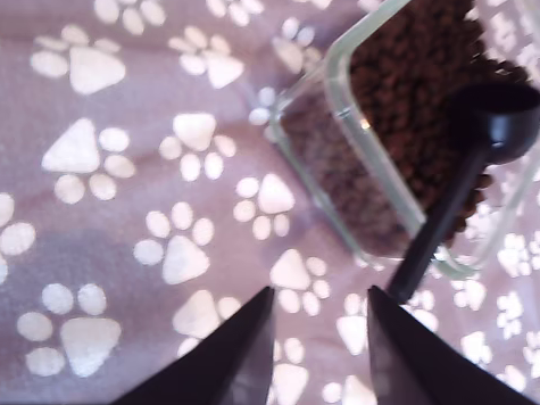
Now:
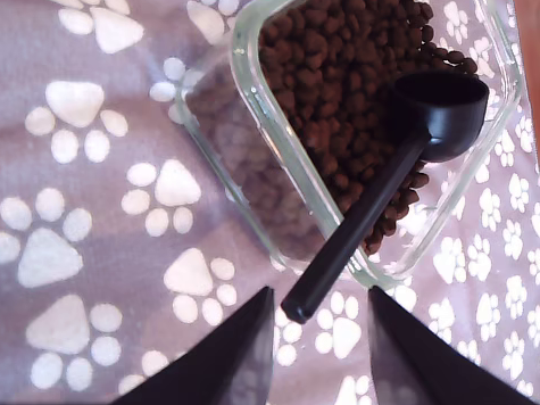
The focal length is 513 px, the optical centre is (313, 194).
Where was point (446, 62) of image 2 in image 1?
[498, 71]
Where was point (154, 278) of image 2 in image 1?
[263, 275]
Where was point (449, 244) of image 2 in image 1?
[512, 240]
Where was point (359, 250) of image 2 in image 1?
[441, 244]
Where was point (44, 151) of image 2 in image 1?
[176, 172]
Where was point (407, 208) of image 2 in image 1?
[475, 207]
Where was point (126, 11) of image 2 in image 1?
[228, 51]
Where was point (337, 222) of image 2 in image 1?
[420, 220]
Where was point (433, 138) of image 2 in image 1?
[496, 142]
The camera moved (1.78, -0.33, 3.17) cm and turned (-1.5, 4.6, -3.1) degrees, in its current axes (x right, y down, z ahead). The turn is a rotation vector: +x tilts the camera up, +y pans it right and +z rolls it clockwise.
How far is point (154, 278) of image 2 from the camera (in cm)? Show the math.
Match in image 1: (263, 275)
Lens distortion: small
Without the rotation = (263, 275) rotated by (1.5, -4.6, 3.1) degrees = (217, 258)
Disparity in x = 217 - 154 = 63 px
Pixels from centre = 217 - 313 = -96 px
Depth = (focal length · move right - pixels from centre · move ahead) / disparity = (513 · 1.78 - (-96) · 3.17) / 63 = (913.14 - (-304.32)) / 63 = 1217.46 / 63 = 19.3 cm
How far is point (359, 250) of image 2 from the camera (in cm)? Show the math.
Match in image 1: (441, 244)
Lens distortion: small
Without the rotation = (441, 244) rotated by (1.5, -4.6, 3.1) degrees = (395, 235)
Disparity in x = 395 - 359 = 36 px
Pixels from centre = 395 - 313 = 82 px
Depth = (focal length · move right - pixels from centre · move ahead) / disparity = (513 · 1.78 - 82 · 3.17) / 36 = (913.14 - 259.94) / 36 = 653.2 / 36 = 18.1 cm
